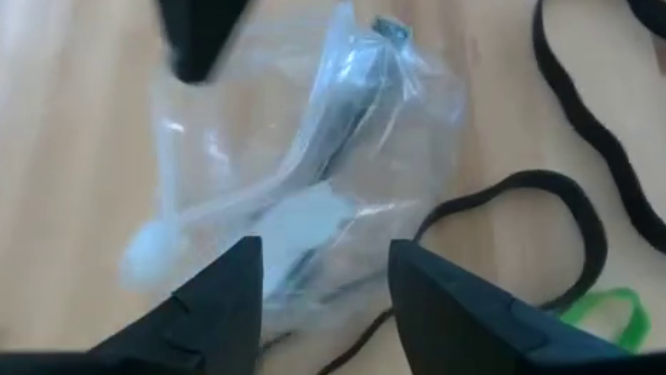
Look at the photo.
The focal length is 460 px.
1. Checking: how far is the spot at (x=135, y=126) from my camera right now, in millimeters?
234
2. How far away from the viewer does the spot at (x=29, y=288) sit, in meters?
0.213
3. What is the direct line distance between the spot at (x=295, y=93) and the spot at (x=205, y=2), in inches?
3.4
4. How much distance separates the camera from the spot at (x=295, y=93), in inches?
8.8
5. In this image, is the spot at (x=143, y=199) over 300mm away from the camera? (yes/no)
No
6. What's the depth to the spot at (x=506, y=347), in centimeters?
6.3
